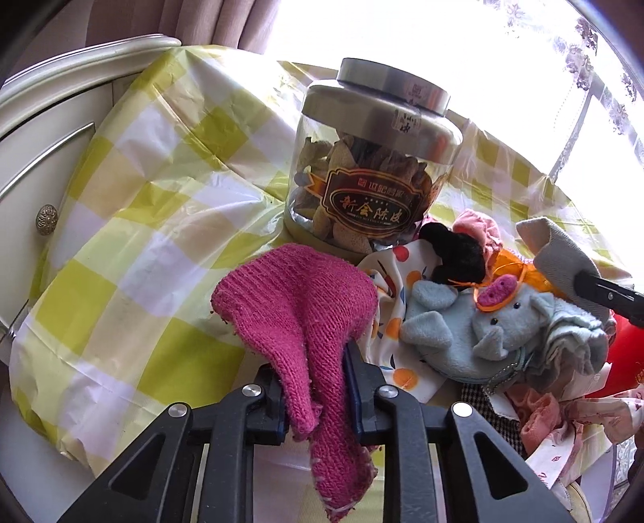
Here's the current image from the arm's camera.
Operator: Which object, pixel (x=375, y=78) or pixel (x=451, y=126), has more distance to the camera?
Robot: pixel (x=451, y=126)
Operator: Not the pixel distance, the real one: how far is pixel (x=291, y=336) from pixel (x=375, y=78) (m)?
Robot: 0.167
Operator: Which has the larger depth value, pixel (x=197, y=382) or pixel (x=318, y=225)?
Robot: pixel (x=318, y=225)
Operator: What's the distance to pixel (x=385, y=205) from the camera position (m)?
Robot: 0.168
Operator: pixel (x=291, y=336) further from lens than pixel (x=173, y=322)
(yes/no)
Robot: no
